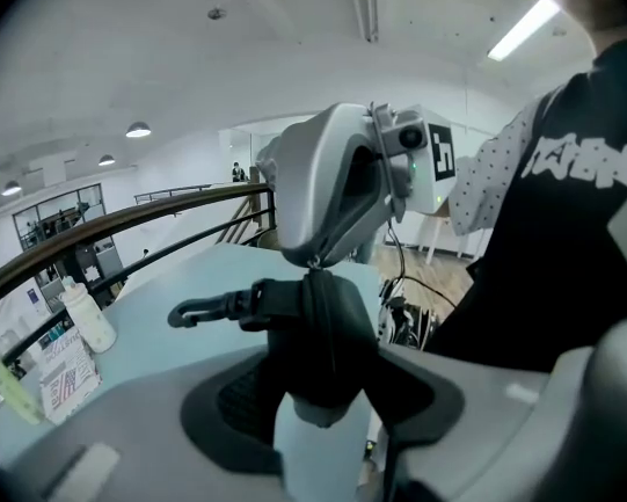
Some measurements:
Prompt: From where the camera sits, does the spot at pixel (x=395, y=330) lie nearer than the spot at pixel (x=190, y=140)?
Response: yes

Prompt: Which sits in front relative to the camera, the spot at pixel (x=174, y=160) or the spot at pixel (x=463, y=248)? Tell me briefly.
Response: The spot at pixel (x=463, y=248) is nearer the lens.

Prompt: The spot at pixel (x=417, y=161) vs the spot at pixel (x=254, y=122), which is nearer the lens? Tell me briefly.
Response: The spot at pixel (x=417, y=161) is the nearer one.

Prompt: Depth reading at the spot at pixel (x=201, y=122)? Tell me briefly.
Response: It's 3.10 m away.

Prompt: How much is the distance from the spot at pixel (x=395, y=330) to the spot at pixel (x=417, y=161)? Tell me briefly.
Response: Close to 1.02 m.

